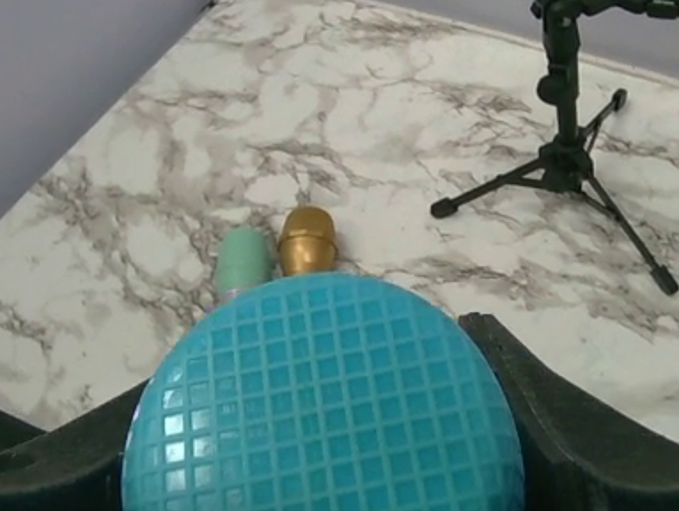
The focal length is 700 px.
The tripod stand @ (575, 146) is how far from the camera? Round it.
Estimated at 49 cm.
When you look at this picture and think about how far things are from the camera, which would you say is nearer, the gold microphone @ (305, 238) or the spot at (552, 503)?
The spot at (552, 503) is the nearer one.
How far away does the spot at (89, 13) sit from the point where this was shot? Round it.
It's about 79 cm away.
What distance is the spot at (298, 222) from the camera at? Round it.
It's roughly 57 cm from the lens.
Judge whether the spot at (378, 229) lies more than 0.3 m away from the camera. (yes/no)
Yes.
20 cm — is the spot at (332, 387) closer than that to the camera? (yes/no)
Yes.
